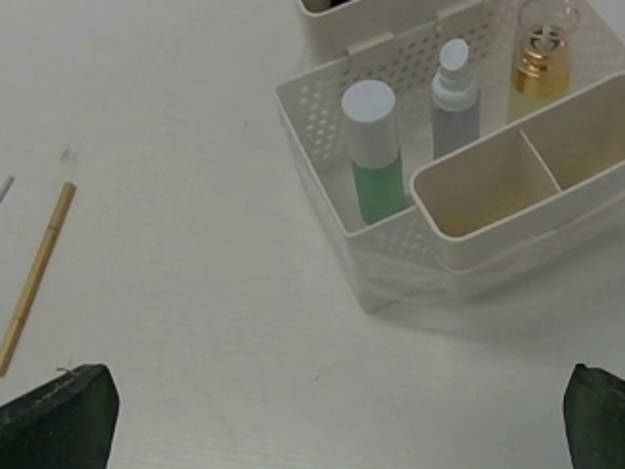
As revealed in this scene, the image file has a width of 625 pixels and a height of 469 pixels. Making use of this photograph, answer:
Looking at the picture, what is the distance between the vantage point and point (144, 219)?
549 mm

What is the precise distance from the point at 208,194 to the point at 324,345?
149 mm

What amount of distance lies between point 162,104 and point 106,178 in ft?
0.25

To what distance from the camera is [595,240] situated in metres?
0.49

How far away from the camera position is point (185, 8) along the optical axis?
65.1 centimetres

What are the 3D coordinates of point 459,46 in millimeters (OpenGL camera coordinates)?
(85, 108, -441)

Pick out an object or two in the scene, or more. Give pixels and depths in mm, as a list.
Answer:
- white cap (372, 148): 433 mm
- white compartment box (495, 261): 399 mm
- grey bottle (455, 100): 456 mm
- amber bottle (541, 50): 445 mm

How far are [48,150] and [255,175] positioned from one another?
0.559ft

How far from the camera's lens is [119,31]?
2.131ft

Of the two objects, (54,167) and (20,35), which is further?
(20,35)

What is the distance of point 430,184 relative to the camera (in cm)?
38.1

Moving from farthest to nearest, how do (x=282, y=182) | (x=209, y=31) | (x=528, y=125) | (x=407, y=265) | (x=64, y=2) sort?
(x=64, y=2)
(x=209, y=31)
(x=282, y=182)
(x=407, y=265)
(x=528, y=125)

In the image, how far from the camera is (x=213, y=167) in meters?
0.56

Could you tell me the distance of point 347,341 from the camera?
1.570ft

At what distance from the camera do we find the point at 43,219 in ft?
1.85

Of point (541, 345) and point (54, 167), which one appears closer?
point (541, 345)

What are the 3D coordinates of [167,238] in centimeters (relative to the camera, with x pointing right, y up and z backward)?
(-10.2, -0.3, -53.9)

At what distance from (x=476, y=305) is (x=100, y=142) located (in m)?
0.31
